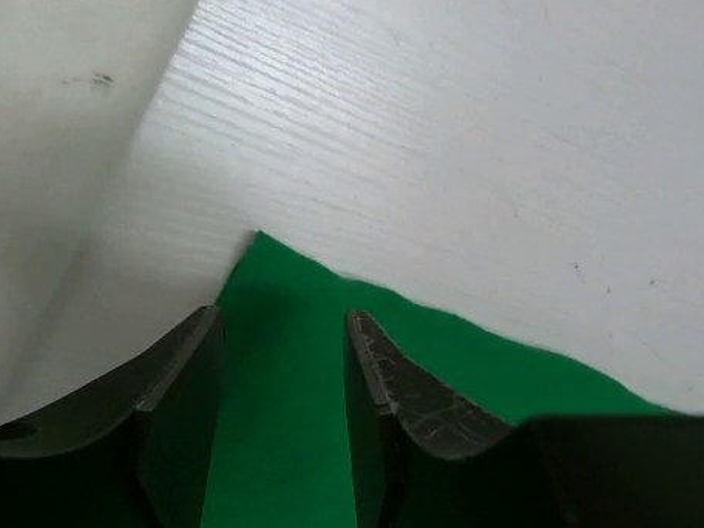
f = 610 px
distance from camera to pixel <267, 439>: 0.200 m
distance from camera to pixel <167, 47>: 0.143 m
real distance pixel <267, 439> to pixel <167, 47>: 0.126 m
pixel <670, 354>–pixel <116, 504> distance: 0.241 m
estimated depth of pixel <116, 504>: 0.068 m
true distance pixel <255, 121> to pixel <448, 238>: 0.076 m
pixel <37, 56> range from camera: 0.129 m
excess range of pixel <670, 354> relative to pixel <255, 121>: 0.077 m
